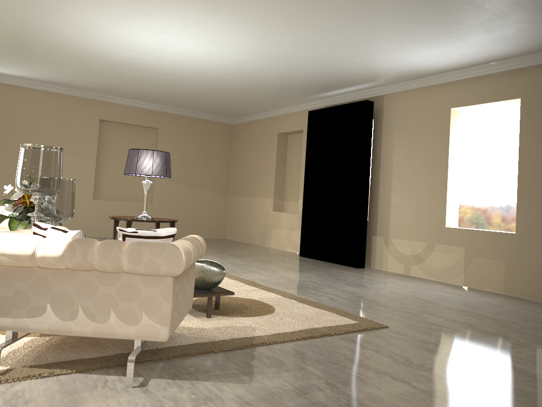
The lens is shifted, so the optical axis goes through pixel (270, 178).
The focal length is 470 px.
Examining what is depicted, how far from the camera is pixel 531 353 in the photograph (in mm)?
2639

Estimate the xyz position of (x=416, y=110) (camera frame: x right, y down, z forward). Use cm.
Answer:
(176, -82, 567)

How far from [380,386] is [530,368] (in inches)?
36.7

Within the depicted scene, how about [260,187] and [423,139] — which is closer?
[423,139]

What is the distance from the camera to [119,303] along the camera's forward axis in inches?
74.4

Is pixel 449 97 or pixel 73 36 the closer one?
pixel 73 36

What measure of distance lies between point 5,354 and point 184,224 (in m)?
6.60

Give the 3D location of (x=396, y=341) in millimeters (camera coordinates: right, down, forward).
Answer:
(719, 937, 2693)

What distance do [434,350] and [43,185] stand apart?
7.88 feet

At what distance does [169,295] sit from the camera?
1892 mm

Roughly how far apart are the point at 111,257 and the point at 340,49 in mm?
3633

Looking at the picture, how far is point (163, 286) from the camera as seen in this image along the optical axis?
1895mm

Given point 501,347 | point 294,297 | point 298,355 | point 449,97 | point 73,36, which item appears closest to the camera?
point 298,355

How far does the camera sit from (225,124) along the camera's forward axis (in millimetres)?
9132

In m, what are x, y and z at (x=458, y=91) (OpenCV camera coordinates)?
(2.09, -0.96, 5.23)

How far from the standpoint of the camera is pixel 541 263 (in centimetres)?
436

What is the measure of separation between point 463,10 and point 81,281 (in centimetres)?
341

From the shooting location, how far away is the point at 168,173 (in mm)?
4732

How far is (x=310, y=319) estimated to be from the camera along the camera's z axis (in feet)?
9.90

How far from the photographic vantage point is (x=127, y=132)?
8.18 m

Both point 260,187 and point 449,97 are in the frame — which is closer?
point 449,97

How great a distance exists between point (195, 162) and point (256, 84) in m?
2.78

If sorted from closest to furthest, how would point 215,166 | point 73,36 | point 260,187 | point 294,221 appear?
point 73,36 → point 294,221 → point 260,187 → point 215,166
